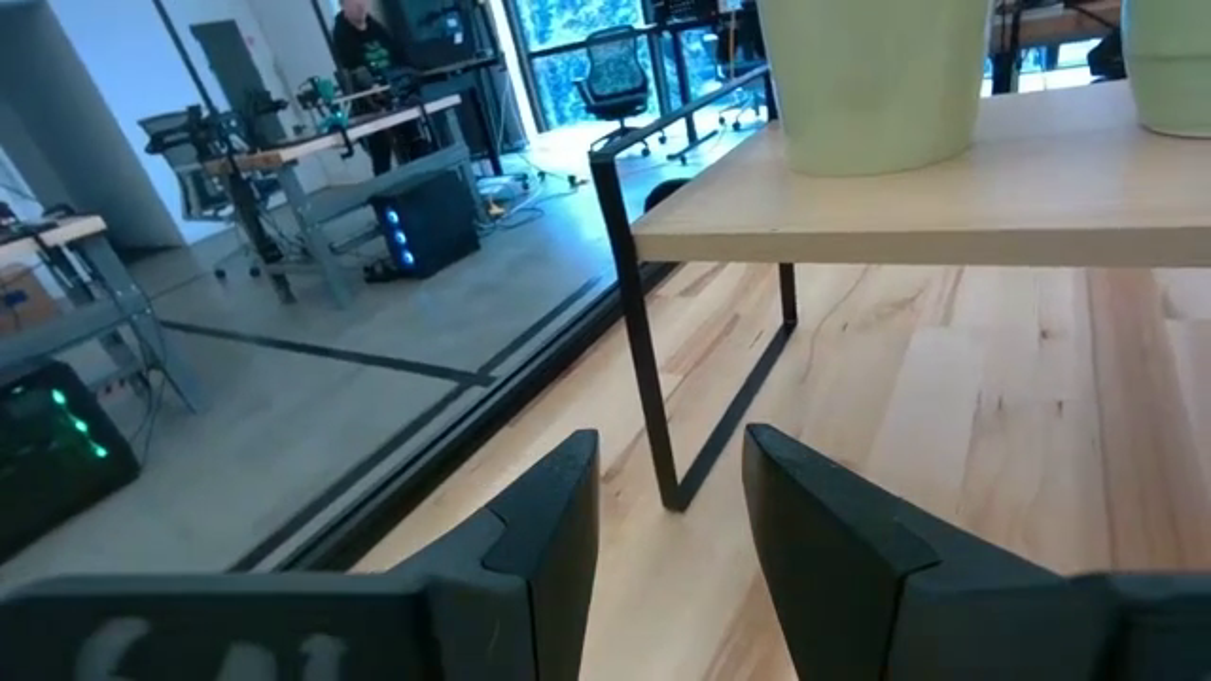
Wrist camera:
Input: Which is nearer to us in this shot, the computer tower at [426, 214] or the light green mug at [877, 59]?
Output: The light green mug
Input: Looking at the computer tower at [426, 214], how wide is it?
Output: Roughly 0.52 metres
